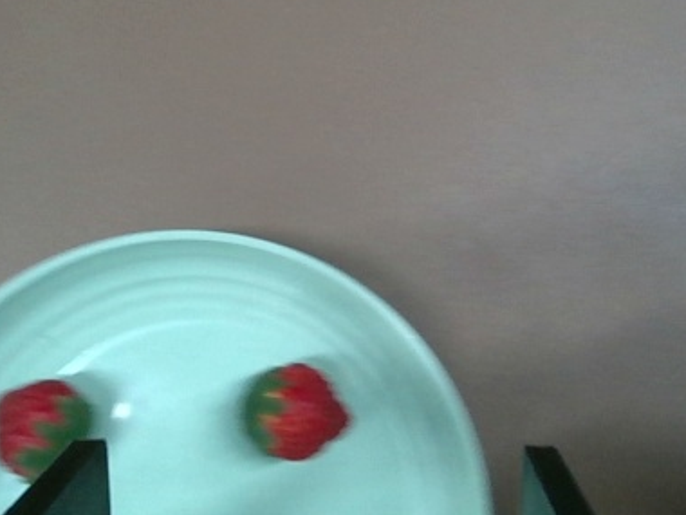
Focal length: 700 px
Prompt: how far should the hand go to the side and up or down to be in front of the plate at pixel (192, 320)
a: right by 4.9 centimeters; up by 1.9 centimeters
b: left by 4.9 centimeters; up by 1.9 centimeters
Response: b

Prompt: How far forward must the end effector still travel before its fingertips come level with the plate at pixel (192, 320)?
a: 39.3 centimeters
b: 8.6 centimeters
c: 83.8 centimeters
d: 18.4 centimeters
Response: b

